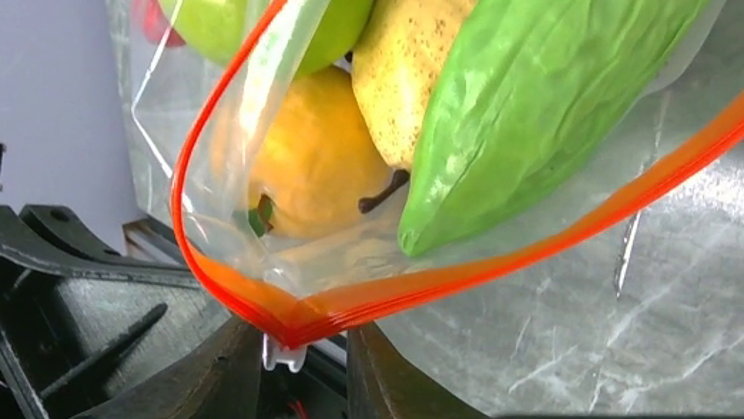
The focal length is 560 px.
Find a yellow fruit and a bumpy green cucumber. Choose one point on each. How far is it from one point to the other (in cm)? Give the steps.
Yellow fruit: at (422, 6), depth ≈ 16.6 cm
Bumpy green cucumber: at (590, 0), depth ≈ 11.8 cm
Difference across the image ≈ 3.4 cm
Depth difference = 16.6 − 11.8 = 4.8 cm
Straight-line distance = √(difference across the image² + depth difference²) = √(3.4² + 4.8²) = 5.9 cm
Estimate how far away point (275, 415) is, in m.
0.442
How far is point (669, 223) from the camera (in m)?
0.209
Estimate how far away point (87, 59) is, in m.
0.563
